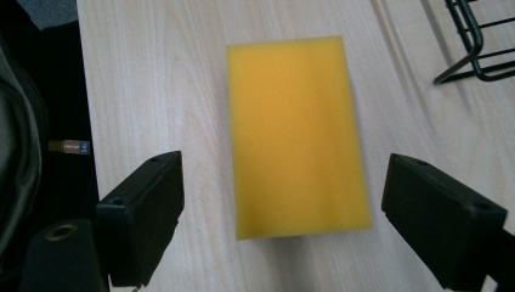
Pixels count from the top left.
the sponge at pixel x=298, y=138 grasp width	7 centimetres
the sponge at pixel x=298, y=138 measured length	11 centimetres
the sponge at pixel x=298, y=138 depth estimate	14 centimetres
